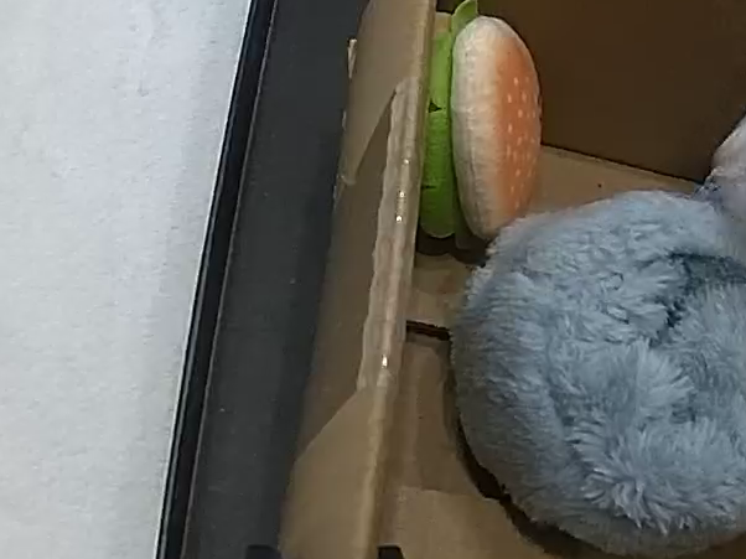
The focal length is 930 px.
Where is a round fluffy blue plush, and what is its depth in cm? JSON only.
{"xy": [643, 397], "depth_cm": 17.3}
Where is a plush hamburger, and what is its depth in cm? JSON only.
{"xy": [485, 112], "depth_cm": 19.9}
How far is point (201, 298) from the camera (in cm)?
21.5
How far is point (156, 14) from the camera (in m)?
0.273
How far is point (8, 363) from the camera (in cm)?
22.3
